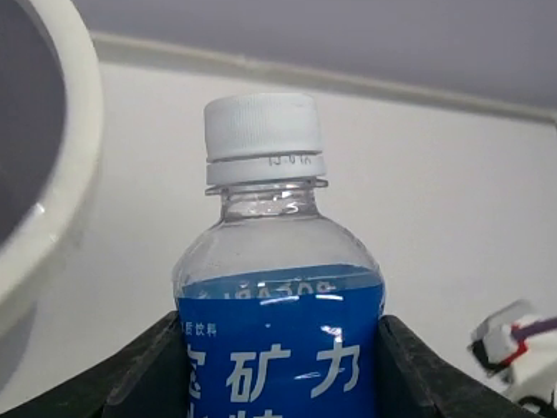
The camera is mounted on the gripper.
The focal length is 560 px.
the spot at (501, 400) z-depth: 3 in
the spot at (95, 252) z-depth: 20 in
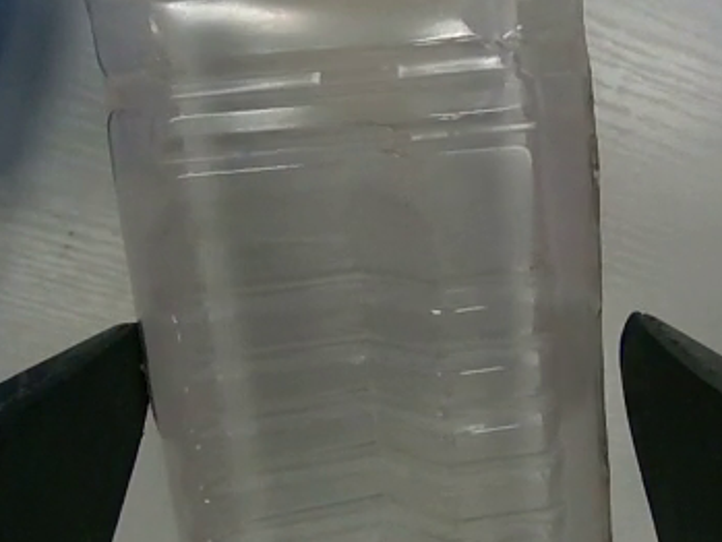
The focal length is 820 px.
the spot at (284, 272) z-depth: 7 in
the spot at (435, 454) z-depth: 7 in
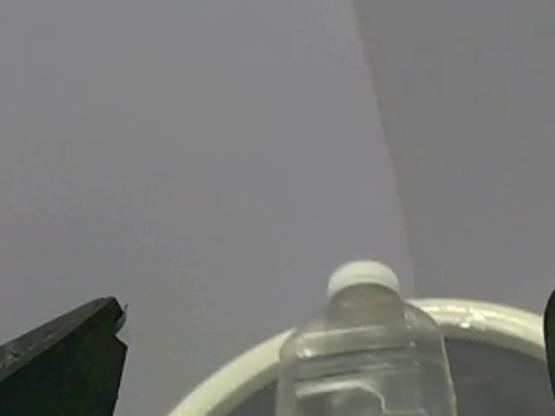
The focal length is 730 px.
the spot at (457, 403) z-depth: 16 in
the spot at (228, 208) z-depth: 24 in
